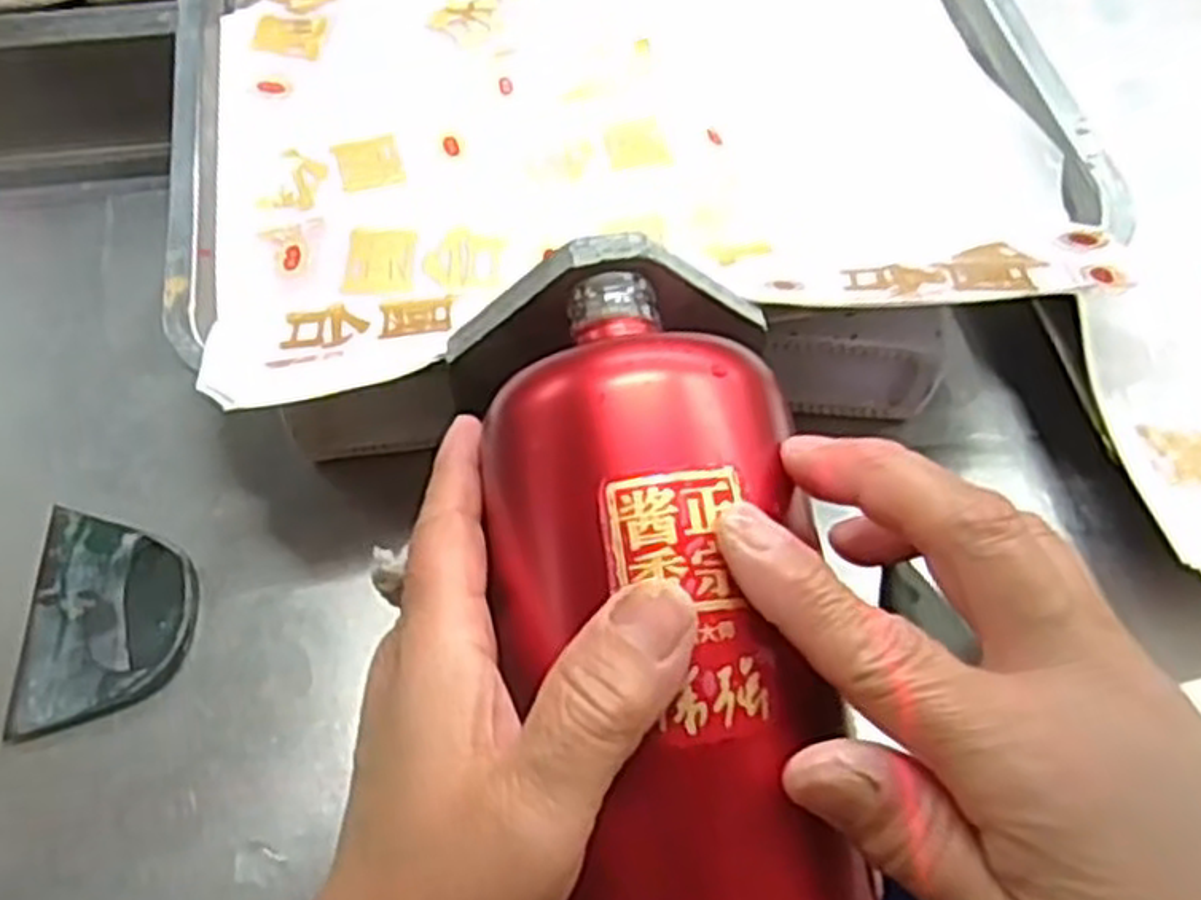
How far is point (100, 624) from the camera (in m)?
0.376
